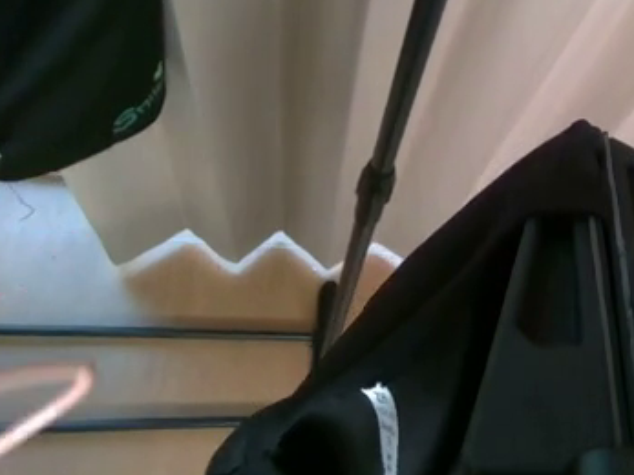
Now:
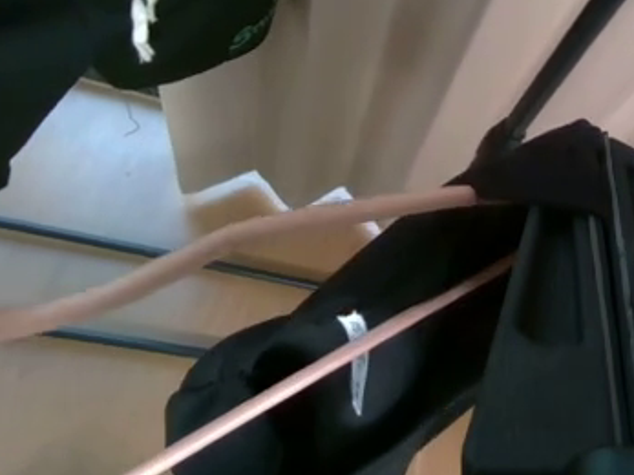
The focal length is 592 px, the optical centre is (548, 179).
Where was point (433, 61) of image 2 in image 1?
[330, 100]
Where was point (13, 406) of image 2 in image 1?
out of view
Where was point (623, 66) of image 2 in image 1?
[515, 77]
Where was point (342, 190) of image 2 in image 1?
[281, 235]
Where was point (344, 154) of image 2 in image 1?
[274, 200]
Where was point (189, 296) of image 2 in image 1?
[138, 368]
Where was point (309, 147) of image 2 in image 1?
[231, 200]
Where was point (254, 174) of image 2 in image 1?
[187, 233]
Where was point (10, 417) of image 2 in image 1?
out of view
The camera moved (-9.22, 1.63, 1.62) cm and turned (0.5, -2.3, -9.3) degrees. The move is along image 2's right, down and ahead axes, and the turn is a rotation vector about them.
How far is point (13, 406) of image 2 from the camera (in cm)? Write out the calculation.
In image 1: out of view, so can't triangulate
Depth ≈ 90.5 cm
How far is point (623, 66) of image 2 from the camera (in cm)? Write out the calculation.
In image 1: (515, 77)
Lens distortion: small
With the camera's turn undone = (515, 77) rotated by (-0.5, 2.3, 9.3) degrees = (555, 80)
Shift in x = 555 - 623 = -68 px
Pixels from centre = 555 - 548 = 7 px
Depth = (focal length × move right - pixels from centre × move ahead) / shift = (592 × (-9.22) - 7 × 1.62) / (-68) = (-5458.24 - 11.34) / (-68) = -5469.58 / (-68) = 80.4 cm
